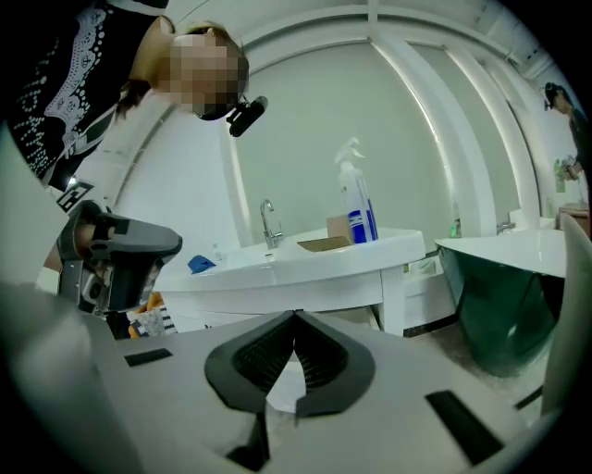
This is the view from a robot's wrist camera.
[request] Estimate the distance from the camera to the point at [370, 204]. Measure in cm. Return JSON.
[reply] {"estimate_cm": 29.4}
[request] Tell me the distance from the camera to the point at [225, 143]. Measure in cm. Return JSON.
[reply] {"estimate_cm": 91.1}
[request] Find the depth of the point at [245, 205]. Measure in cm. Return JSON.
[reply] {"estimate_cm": 104.2}
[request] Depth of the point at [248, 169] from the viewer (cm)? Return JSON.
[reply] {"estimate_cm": 100.9}
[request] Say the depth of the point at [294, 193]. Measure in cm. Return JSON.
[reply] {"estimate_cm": 94.1}
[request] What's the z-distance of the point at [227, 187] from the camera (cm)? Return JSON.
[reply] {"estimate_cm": 88.6}
